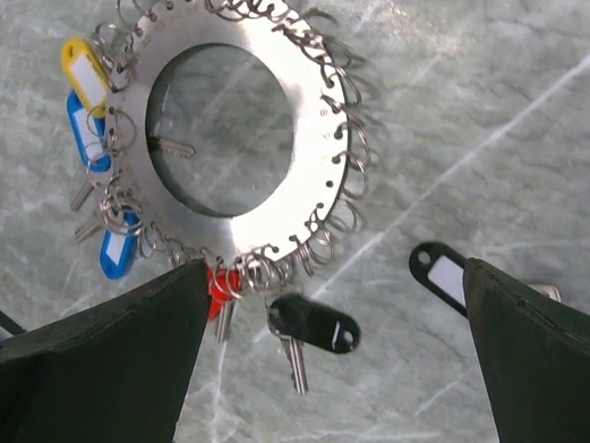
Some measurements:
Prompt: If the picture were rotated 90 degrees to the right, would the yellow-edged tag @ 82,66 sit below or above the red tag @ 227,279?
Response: above

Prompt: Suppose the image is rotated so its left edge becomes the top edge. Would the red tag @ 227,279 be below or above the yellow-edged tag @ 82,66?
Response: below

